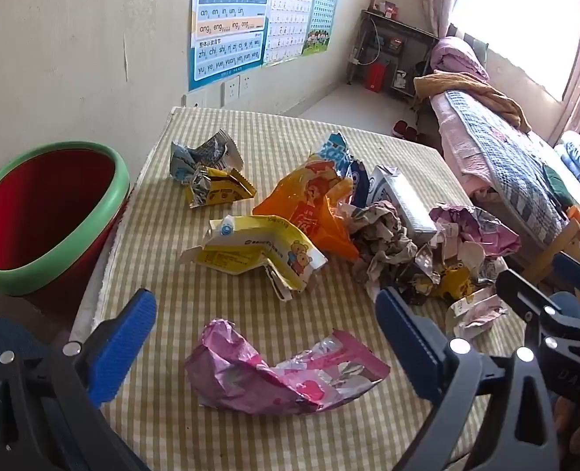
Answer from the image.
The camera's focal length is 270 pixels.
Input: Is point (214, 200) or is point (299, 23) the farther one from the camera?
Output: point (299, 23)
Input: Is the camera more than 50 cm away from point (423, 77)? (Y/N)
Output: Y
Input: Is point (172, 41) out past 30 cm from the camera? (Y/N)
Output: Y
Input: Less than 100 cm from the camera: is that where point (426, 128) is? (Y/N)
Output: N
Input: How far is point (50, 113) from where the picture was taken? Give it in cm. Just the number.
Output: 29.9
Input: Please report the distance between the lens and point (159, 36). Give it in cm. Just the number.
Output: 42.4
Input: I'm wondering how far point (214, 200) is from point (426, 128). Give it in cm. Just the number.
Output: 178.2
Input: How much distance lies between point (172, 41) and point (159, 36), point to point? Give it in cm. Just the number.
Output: 4.7
